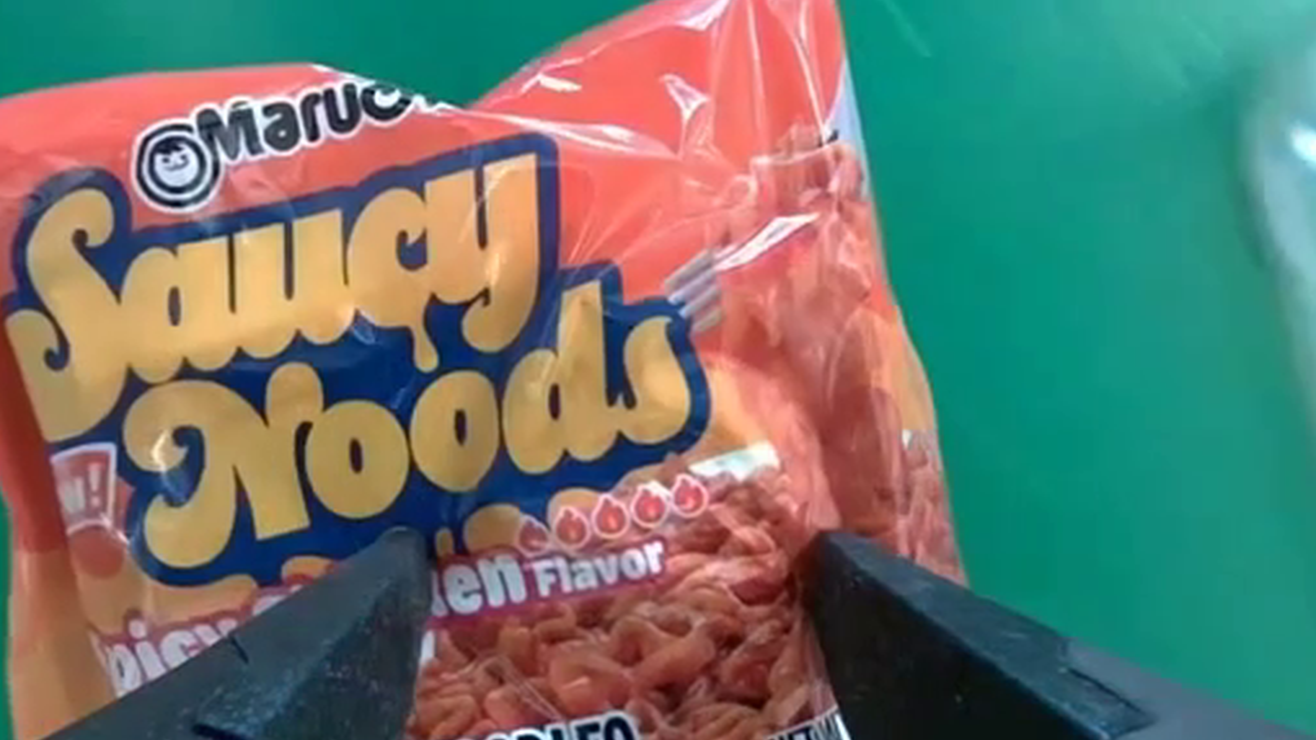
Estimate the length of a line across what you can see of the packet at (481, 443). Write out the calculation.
True size ~ 12.3 cm
Opposite edges: (13, 543), (911, 352)
Size in the image = sqrt((911 - 13)**2 + (543 - 352)**2) = 918 px
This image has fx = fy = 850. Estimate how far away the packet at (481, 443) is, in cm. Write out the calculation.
Depth = focal length * true size / size in the image = 850 * 12.3 / 918 = 11.4 cm
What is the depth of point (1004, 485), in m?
0.141
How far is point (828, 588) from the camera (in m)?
0.102
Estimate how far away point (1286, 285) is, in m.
0.143
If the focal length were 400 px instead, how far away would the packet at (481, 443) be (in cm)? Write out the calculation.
Depth = focal length * true size / size in the image = 400 * 12.3 / 918 = 5.4 cm
